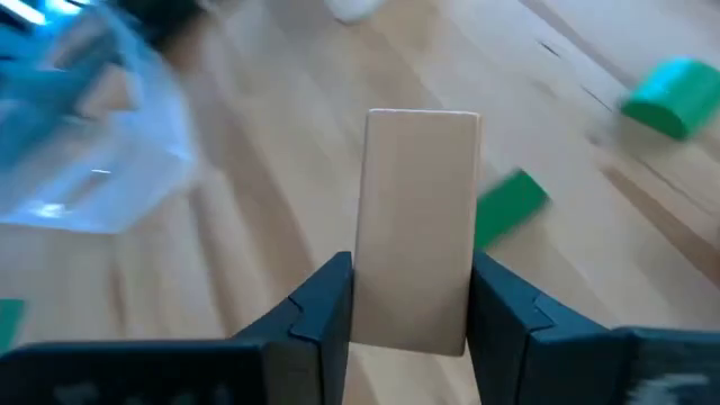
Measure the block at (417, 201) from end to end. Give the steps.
Physical size ~ 6.1 cm
Edges: (406, 349), (425, 111)
Apparent size = sqrt((425 - 406)**2 + (349 - 111)**2) = 239 px
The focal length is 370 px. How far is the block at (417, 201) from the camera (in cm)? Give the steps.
Depth = focal length * physical size / apparent size = 370 * 6.1 / 239 = 9.4 cm
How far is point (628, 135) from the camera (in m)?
0.207
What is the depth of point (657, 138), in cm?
20.1
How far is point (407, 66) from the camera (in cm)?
28.0
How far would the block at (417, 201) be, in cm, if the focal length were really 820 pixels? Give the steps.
Depth = focal length * physical size / apparent size = 820 * 6.1 / 239 = 20.9 cm
